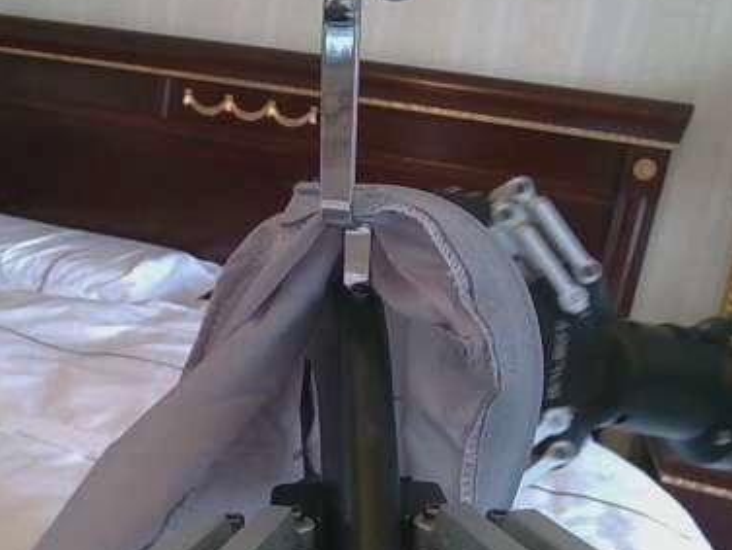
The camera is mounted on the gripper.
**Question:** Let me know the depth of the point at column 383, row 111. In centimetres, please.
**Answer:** 180.6 cm

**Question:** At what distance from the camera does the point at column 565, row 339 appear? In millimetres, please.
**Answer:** 330 mm

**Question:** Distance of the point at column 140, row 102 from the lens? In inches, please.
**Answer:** 76.3 in

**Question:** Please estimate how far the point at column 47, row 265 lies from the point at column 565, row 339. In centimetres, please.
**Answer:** 152.9 cm

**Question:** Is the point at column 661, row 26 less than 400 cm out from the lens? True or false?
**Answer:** True

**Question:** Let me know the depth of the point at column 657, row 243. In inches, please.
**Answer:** 68.7 in

